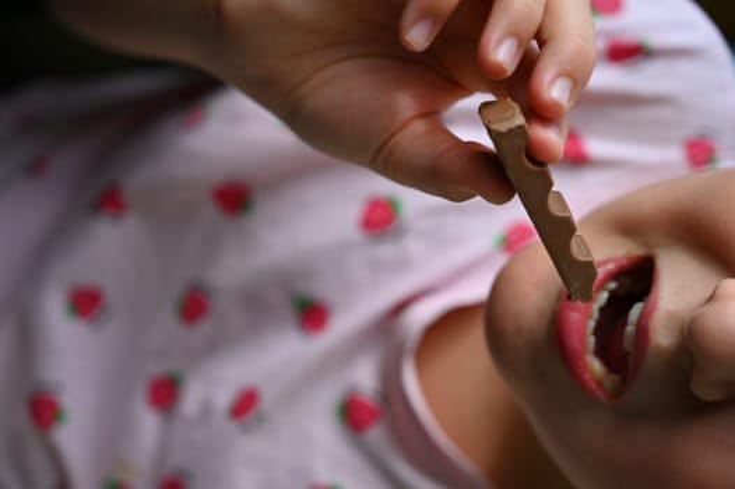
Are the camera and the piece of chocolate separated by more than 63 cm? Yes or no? No
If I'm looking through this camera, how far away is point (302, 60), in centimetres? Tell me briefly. Point (302, 60) sits about 50.0 cm away.
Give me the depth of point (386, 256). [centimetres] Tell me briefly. Estimated at 60.9 cm.
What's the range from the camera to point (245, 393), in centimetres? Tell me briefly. Somewhere near 60.9 cm.
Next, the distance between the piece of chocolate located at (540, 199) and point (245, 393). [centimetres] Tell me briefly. Around 23.3 cm, point to point.
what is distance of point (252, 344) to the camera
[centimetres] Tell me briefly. I'd estimate 61.7 cm.
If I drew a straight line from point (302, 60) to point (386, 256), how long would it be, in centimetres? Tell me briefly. Somewhere around 13.2 cm.
